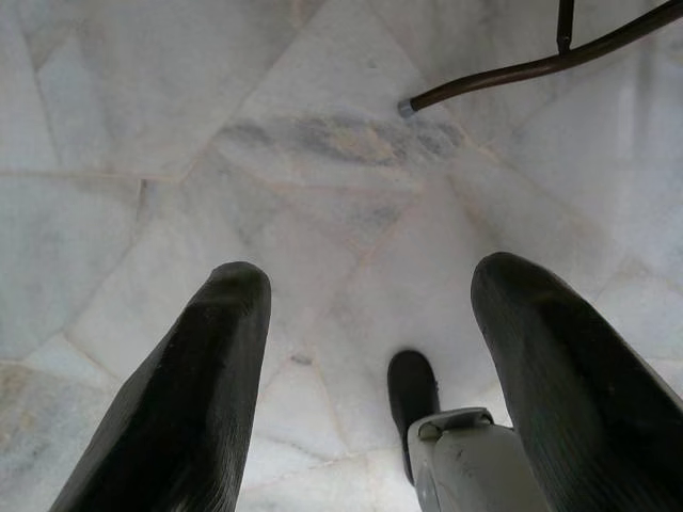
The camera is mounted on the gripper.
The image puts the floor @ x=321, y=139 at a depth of 0.693 m.
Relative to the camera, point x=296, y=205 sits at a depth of 0.684 m.
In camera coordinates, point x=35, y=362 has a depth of 0.689 m.
